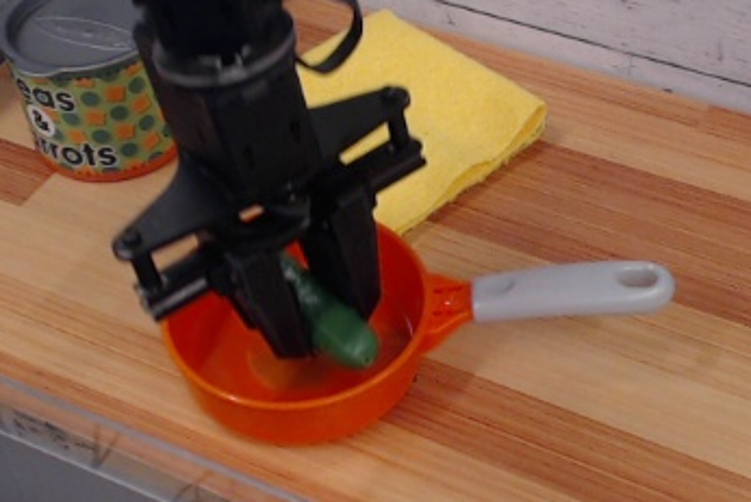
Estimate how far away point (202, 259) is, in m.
0.396
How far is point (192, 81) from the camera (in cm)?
35.3
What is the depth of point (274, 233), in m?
0.404
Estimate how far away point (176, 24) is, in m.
0.351
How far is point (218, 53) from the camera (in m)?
0.356
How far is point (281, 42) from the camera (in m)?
0.359
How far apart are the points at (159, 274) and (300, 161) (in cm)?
5.3
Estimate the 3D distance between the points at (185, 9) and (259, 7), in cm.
1.9
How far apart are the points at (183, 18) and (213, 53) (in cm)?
1.3
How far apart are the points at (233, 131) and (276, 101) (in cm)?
1.5
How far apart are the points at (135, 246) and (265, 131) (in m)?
0.050
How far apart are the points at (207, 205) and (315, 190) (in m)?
0.040
